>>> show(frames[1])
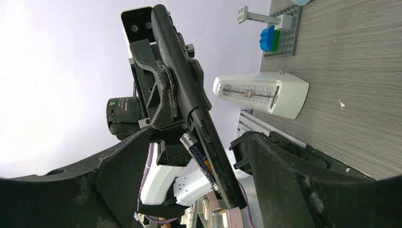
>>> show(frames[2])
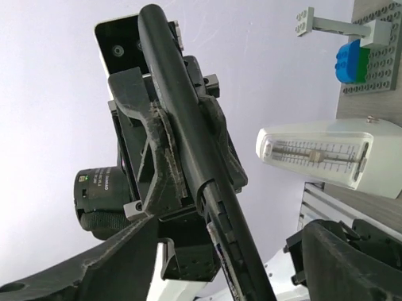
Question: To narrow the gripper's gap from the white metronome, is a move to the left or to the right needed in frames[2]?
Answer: Right.

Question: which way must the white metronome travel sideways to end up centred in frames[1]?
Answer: Left.

